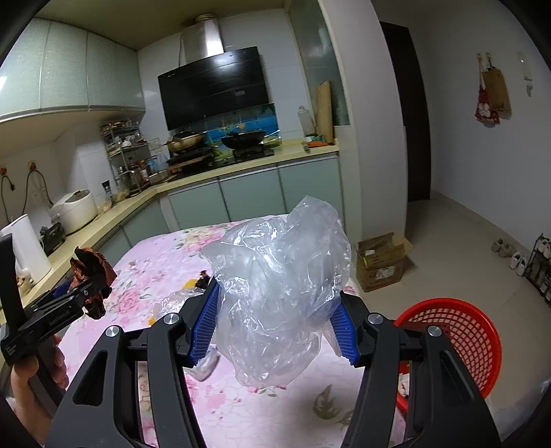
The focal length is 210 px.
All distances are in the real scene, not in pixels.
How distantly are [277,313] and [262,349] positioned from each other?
0.081ft

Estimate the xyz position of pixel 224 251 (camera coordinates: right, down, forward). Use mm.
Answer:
(-28, 14, 117)

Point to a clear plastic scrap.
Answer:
(179, 299)

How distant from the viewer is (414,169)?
1.859 metres

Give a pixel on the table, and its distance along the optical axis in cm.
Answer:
(151, 261), 52.3 cm

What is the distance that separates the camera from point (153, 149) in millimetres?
1567

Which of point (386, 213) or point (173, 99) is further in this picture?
point (173, 99)

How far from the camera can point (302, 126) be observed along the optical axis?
1560 mm

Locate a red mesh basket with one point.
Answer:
(458, 338)

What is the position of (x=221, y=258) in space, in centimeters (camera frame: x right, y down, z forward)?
(-2.9, 1.8, 11.5)

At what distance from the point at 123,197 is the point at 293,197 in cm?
117.2

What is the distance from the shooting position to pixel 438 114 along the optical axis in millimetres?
1437

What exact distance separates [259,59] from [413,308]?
5.765 feet

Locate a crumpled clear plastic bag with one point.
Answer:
(279, 286)

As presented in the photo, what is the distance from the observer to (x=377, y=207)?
1.077m

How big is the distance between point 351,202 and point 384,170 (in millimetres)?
294

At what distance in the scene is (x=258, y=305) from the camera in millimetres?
96

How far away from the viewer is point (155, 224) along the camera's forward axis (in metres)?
1.174

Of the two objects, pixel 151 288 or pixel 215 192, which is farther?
pixel 215 192

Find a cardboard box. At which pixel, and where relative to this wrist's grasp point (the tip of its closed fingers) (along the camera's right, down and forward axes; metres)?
[380,261], offset (0.581, 0.155, 0.914)

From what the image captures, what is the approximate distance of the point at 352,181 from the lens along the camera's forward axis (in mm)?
1101

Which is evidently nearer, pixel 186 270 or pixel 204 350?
pixel 204 350

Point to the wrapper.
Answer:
(91,275)
